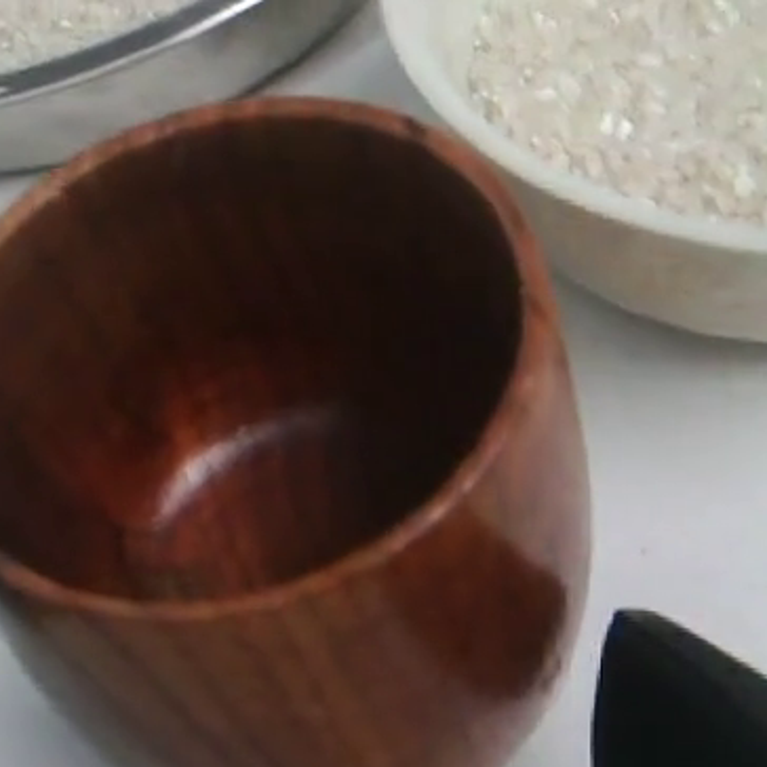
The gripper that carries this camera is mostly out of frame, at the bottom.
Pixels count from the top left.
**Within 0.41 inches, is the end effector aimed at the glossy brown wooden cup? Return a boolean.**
false

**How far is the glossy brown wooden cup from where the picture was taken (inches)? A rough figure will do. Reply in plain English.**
6 inches from the camera.

